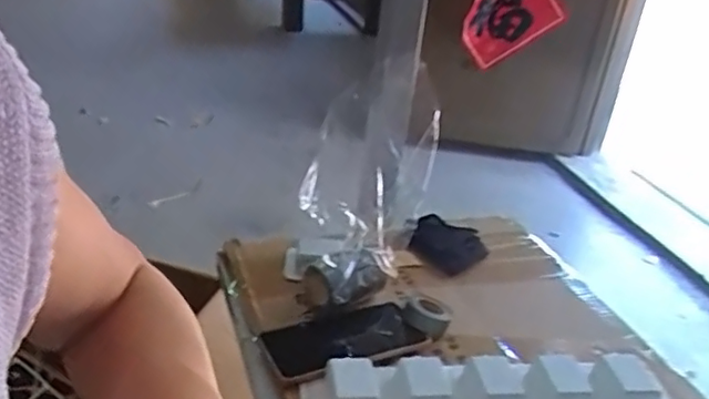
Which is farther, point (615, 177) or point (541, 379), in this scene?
point (615, 177)

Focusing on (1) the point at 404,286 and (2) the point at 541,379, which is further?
(1) the point at 404,286

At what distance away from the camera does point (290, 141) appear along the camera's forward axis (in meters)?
2.480

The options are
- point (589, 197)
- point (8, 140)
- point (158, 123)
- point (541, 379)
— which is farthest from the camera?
point (158, 123)

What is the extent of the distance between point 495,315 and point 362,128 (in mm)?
277

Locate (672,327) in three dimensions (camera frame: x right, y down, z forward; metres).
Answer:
(0.867, 0.348, 1.785)

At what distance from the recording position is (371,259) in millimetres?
723

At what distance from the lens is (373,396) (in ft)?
1.920

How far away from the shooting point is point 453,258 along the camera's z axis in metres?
0.811

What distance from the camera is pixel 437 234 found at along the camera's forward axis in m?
0.845

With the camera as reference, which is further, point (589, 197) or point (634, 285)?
point (589, 197)

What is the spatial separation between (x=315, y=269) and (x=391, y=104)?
227 mm

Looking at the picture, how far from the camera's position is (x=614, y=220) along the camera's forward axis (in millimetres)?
2166

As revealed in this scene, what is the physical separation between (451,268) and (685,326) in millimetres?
1278

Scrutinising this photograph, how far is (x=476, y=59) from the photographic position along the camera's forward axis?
2409 millimetres

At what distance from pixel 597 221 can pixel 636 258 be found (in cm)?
22.0

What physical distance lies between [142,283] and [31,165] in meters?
0.173

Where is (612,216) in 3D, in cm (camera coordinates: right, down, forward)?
(85.7, 5.7, 218.3)

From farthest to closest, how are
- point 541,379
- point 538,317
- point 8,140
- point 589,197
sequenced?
point 589,197 → point 538,317 → point 541,379 → point 8,140

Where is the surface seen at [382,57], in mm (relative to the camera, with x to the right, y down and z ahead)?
(33, -165, 759)

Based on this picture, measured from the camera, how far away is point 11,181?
0.800 feet

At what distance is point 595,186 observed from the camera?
2314 mm

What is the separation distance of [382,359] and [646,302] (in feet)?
4.748
